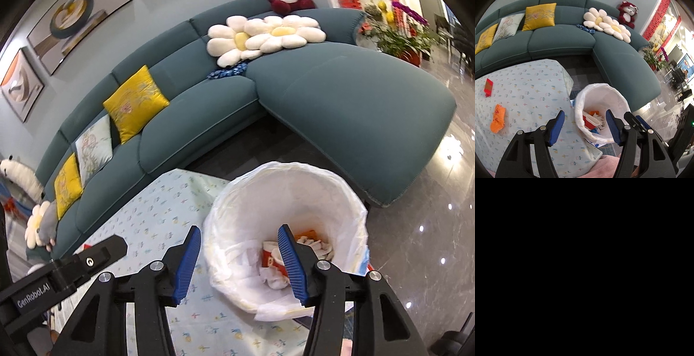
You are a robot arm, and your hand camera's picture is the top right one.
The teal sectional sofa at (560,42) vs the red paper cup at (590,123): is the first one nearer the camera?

no

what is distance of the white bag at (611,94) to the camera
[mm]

408 mm

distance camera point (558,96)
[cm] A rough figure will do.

33 cm

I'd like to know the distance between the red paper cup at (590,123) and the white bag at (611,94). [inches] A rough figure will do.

7 in

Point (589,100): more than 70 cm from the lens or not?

no

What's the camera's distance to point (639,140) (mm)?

65 mm

